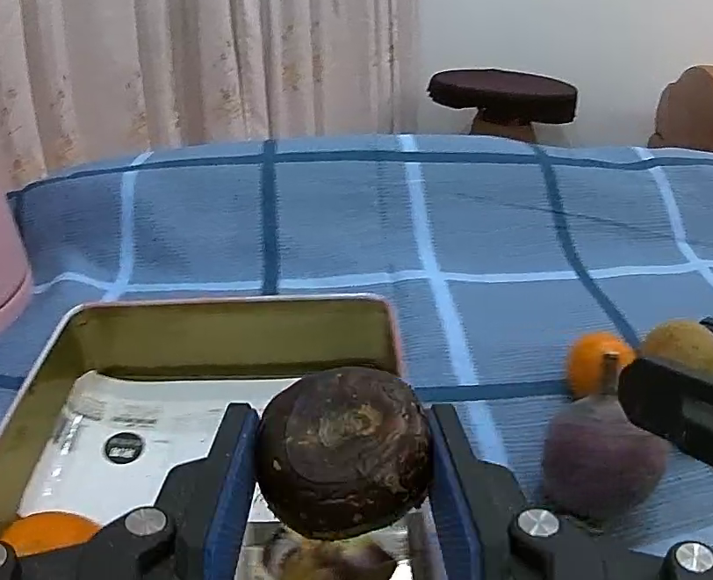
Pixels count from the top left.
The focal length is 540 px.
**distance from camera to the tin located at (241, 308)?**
around 23.8 cm

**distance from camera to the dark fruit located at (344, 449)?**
around 10.5 cm

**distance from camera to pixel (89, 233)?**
around 36.2 cm

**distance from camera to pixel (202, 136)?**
around 136.4 cm

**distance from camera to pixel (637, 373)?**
around 11.8 cm

